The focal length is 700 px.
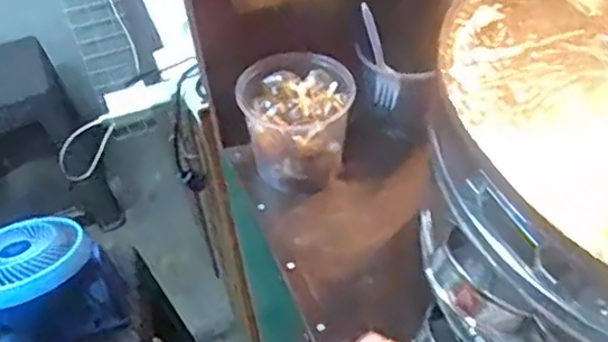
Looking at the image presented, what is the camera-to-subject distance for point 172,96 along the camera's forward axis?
1047 millimetres

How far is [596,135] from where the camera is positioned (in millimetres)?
436

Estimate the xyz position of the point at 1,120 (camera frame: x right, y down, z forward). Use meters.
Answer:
(-0.776, -0.130, 1.787)

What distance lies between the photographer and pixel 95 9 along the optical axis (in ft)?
6.32

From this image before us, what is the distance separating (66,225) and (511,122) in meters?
0.86

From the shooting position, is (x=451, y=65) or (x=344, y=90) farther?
(x=344, y=90)

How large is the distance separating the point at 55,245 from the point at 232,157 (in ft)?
1.48

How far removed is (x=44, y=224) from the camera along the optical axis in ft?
3.68

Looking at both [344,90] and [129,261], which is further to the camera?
[129,261]

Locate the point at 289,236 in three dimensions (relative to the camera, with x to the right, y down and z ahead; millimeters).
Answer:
(-15, 66, 714)

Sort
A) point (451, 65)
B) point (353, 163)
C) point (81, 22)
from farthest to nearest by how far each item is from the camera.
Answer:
point (81, 22) > point (353, 163) > point (451, 65)

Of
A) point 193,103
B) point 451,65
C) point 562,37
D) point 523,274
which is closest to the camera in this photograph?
point 523,274

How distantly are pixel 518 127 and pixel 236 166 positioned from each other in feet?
1.30

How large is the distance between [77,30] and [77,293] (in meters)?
1.06

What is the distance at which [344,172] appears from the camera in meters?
0.77

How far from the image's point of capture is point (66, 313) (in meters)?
1.18

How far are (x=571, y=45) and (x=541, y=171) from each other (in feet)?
0.50

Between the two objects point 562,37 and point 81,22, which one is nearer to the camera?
point 562,37

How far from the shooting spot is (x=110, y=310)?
3.892 ft

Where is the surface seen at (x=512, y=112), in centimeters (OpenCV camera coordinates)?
(13.3, -3.7, 44.3)

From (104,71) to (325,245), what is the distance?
5.180 ft

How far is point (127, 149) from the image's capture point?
2073 millimetres

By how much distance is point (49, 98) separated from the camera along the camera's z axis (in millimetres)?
1761
